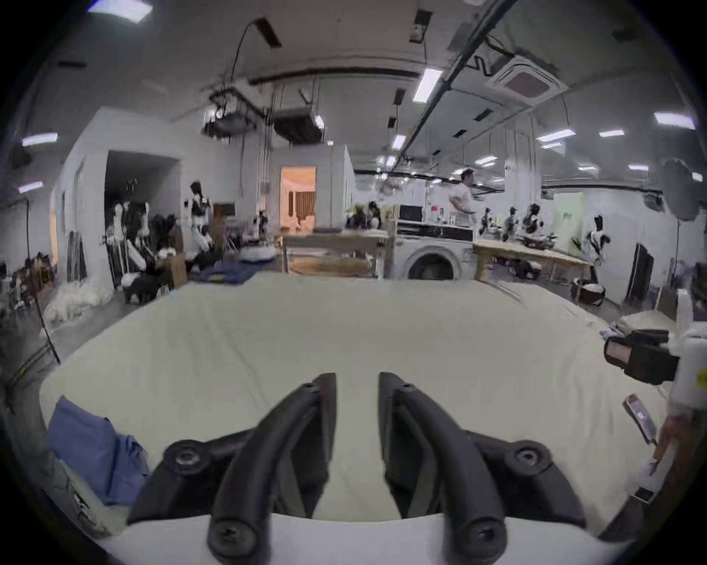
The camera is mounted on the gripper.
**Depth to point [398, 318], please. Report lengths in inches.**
23.8in.

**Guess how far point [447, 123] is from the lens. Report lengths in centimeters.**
625.9cm.

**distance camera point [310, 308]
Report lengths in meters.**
0.649m.

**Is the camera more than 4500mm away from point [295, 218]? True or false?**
True.

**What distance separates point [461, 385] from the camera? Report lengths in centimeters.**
33.4cm.

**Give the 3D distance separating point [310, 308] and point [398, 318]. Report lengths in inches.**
10.7in.

